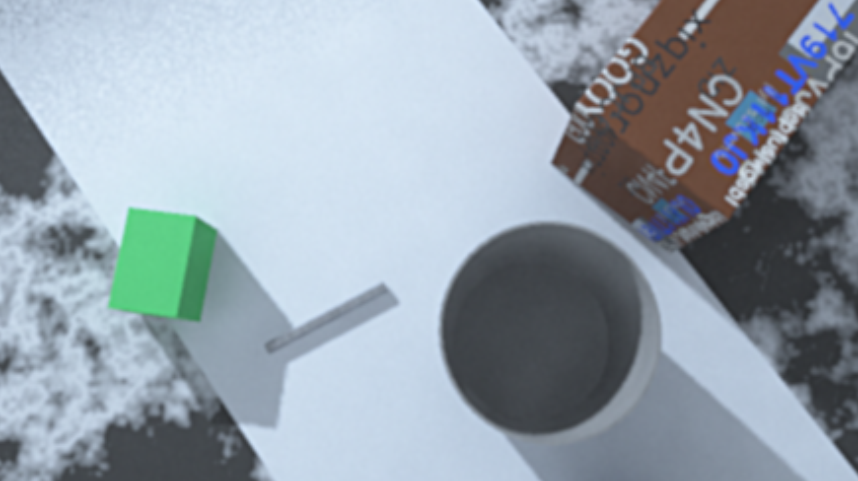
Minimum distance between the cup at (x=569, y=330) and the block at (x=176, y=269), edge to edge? 12.1 cm
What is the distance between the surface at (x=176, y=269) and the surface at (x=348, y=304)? 8.2 cm
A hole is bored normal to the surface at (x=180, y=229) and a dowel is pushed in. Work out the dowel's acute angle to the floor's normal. 1°
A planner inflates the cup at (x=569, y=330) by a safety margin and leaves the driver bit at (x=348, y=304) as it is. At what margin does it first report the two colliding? 3.5 cm
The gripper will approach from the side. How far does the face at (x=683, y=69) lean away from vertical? 90°
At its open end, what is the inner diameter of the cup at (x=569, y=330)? 8.5 cm
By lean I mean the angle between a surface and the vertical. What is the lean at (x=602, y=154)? 0°
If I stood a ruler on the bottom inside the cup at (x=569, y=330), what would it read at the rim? 7.7 cm
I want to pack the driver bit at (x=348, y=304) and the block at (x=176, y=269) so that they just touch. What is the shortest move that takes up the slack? 3.5 cm
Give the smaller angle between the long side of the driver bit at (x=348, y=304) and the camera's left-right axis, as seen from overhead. 28°
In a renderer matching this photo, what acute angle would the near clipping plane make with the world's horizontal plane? 10°
